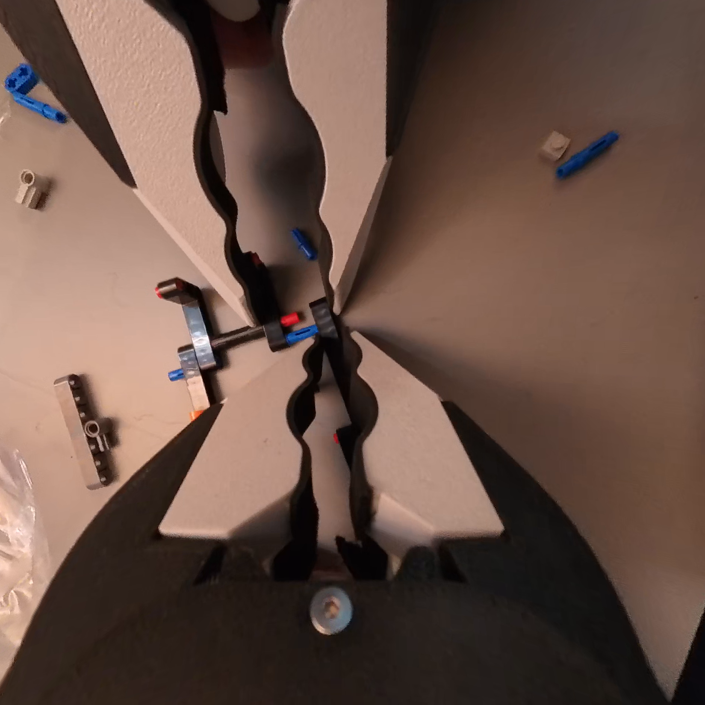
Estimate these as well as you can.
[request] Using depth, how far is the surface at x=599, y=50 from the thin black beam at pixel x=323, y=321?
[reply] 15.6 centimetres.
[request] camera to the thin black beam at pixel x=323, y=321 distance pls
[reply] 15.1 centimetres.
[request] Check: the surface at x=496, y=29 nearer than 30 centimetres to camera?
[reply] Yep.
[request] What's the depth of the surface at x=471, y=481 in this frame?
[reply] 7.2 centimetres.
[request] Is the surface at x=563, y=615 in excess of 13 centimetres from the lens?
[reply] Nope.
[request] Report the point-to-point distance between the surface at x=563, y=615 and the surface at x=471, y=481.
[reply] 2.5 centimetres.
[request] How far off is the surface at x=479, y=349 from the surface at x=496, y=29?
[reply] 13.3 centimetres.
[request] Checking: how far is the surface at x=441, y=222 from my camera right now?
[reply] 15.4 centimetres.
